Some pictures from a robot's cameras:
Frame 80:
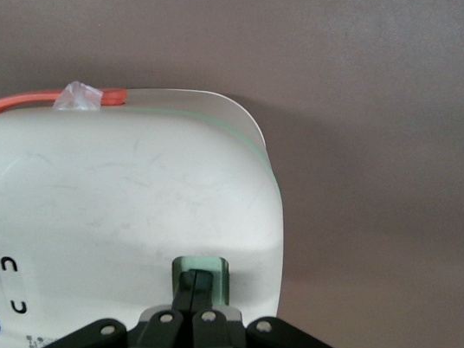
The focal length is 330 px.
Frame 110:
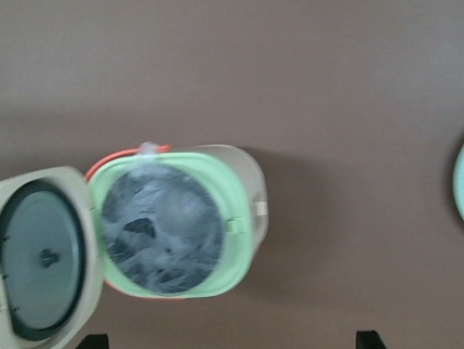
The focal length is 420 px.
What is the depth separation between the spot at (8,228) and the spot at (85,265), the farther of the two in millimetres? Around 67 millimetres
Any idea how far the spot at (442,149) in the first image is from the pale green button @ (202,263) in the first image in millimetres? Around 269 millimetres
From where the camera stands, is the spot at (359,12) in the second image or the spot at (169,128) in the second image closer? The spot at (359,12) in the second image
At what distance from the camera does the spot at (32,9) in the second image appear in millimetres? Around 643 millimetres
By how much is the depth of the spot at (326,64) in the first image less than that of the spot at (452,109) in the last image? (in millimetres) 219 millimetres
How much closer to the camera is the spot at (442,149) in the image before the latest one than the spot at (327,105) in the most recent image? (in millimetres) 241 millimetres
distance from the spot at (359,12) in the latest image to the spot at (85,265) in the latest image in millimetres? Around 440 millimetres
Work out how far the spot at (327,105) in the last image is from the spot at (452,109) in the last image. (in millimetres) Around 158 millimetres
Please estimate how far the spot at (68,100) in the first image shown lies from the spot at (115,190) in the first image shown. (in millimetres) Around 52 millimetres
